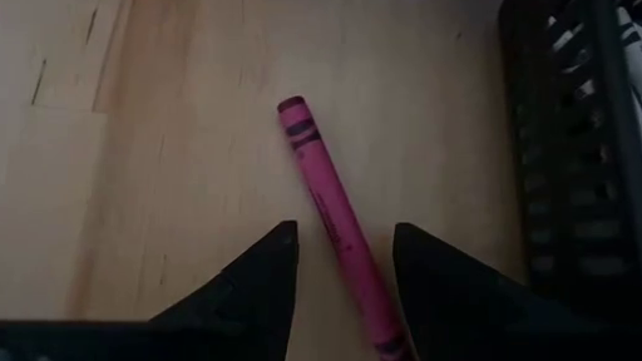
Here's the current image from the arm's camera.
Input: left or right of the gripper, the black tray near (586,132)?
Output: right
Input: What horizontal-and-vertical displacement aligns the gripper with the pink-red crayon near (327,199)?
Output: left 0.6cm; up 1.2cm
